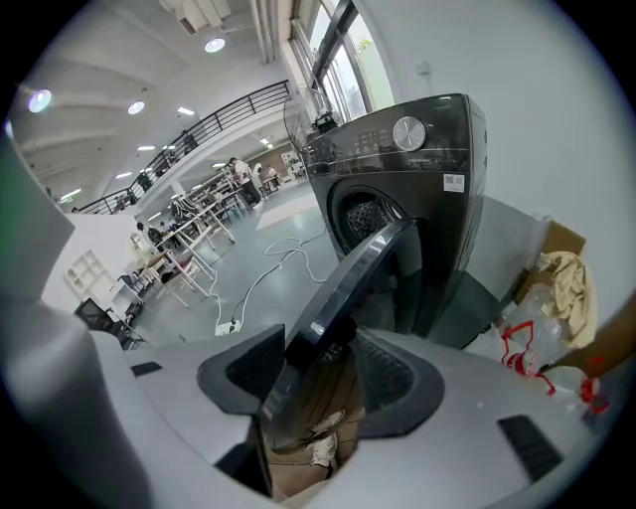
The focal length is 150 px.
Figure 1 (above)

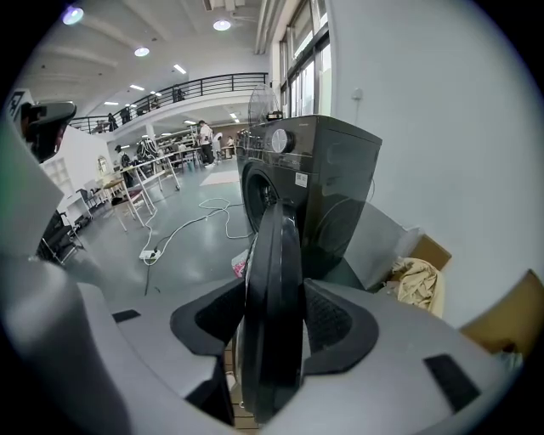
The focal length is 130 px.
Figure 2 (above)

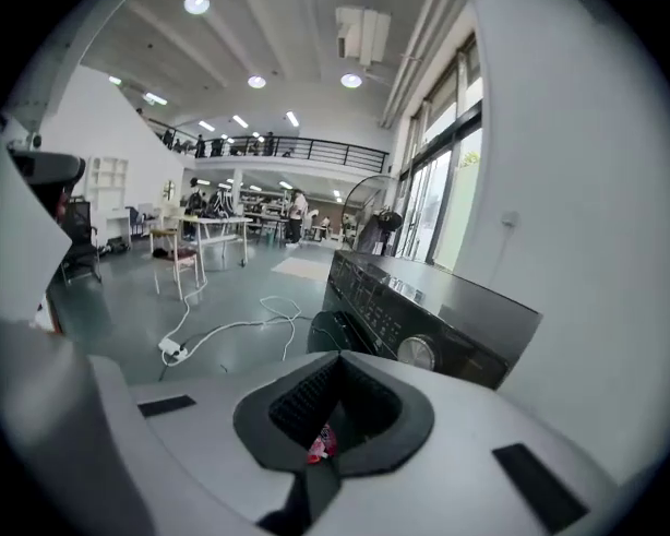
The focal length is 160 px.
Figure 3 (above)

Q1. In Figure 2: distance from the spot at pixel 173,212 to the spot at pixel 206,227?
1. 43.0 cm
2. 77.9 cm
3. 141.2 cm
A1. 2

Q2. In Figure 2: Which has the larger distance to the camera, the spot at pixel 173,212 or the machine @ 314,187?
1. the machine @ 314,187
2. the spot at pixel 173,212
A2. 2

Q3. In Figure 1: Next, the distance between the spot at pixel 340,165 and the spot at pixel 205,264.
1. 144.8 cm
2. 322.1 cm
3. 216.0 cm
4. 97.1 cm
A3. 3

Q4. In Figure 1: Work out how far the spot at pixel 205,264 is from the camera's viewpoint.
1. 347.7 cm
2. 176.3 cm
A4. 2

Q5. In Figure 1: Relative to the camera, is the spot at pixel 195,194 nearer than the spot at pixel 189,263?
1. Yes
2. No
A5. 2

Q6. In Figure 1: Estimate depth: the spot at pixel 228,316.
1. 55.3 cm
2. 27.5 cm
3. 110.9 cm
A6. 3

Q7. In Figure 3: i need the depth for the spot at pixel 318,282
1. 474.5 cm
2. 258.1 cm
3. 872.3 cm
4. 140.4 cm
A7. 2

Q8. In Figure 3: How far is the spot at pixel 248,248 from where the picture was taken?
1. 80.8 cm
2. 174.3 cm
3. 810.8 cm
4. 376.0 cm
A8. 4

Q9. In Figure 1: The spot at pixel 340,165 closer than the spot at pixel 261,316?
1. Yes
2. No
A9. 1

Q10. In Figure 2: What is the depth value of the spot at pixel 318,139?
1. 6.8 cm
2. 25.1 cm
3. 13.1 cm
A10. 2

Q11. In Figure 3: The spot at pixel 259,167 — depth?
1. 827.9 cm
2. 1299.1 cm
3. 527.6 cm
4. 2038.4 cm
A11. 3

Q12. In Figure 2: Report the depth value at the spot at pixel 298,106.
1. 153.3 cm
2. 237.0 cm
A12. 2

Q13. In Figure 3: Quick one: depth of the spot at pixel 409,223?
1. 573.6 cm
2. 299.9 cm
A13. 2

